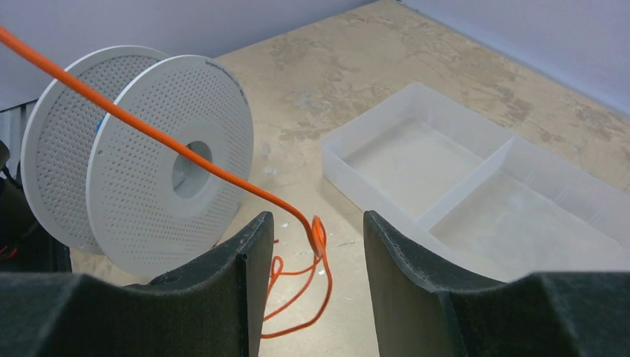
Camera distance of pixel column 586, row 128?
43.3 cm
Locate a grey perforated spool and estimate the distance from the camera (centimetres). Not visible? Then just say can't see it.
column 148, row 223, 25.6 cm
